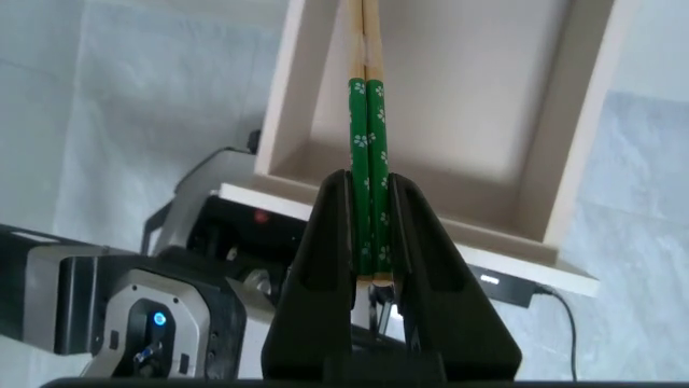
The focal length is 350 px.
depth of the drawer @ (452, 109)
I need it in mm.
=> 520 mm
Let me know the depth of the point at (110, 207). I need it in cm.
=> 107.8 cm
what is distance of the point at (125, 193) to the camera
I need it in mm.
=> 1062 mm
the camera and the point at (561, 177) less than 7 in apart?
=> nope
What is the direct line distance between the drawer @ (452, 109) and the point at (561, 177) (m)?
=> 0.188 m
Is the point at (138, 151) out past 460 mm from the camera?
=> yep
